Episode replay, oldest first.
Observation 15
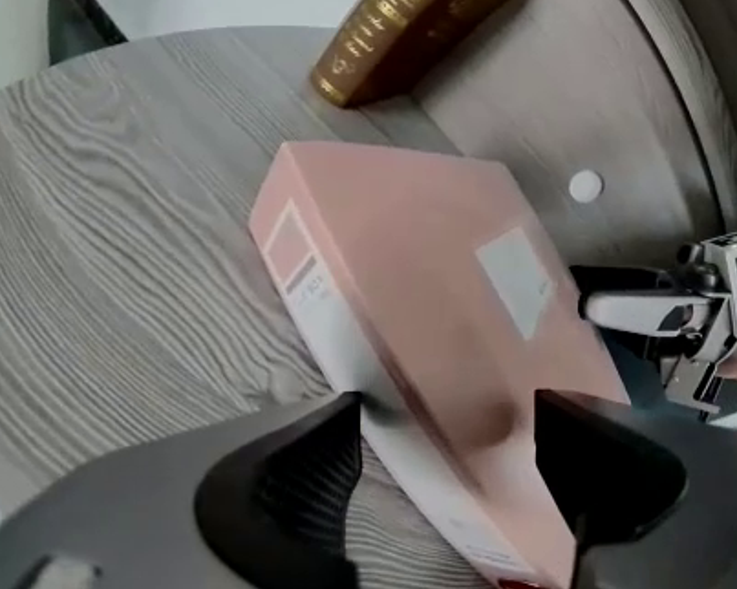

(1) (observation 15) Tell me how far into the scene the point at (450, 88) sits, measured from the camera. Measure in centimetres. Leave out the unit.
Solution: 27.7
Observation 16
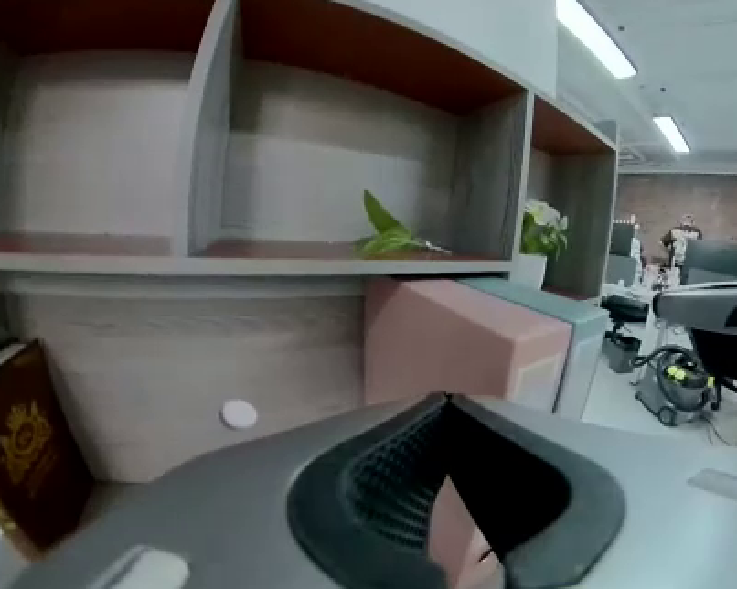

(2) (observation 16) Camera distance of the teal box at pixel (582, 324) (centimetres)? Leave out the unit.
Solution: 15.3
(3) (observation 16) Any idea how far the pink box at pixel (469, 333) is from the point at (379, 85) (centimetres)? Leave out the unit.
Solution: 31.5
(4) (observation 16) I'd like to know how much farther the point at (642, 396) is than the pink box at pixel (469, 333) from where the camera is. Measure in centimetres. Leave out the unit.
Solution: 114.7
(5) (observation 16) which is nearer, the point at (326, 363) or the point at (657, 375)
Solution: point at (326, 363)
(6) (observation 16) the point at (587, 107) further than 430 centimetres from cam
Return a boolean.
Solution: false
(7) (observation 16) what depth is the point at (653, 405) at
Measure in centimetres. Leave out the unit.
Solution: 120.2
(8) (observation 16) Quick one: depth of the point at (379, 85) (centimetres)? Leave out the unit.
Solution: 29.0
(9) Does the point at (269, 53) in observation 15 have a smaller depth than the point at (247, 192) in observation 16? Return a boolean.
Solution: true
